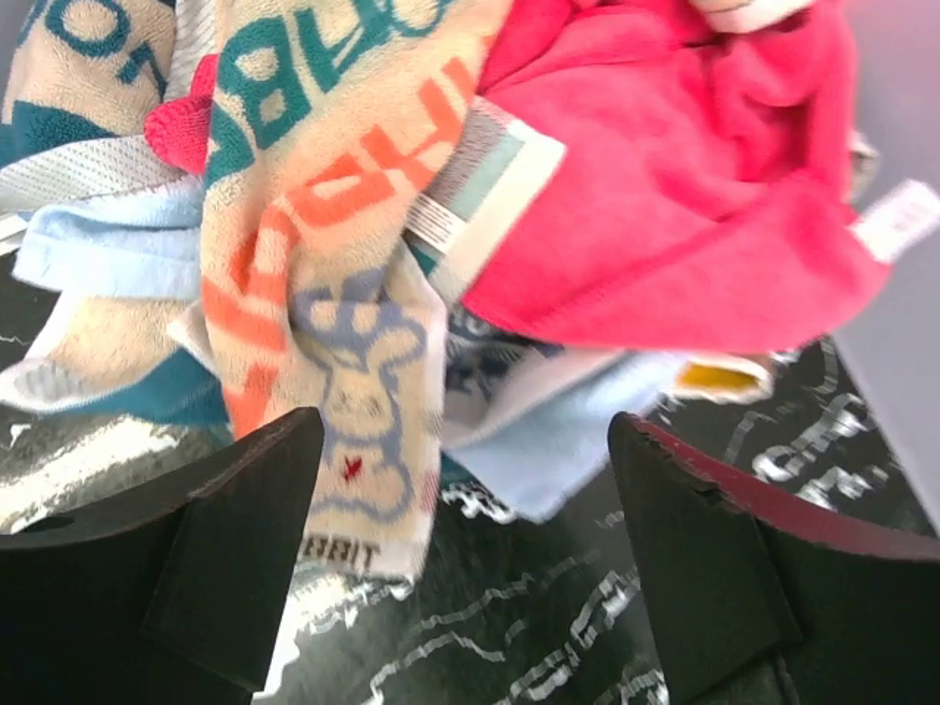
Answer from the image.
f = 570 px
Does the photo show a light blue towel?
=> Yes
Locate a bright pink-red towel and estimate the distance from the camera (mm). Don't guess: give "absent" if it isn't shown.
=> (676, 163), 260 mm
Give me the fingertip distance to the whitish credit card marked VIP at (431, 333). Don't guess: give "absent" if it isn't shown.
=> absent
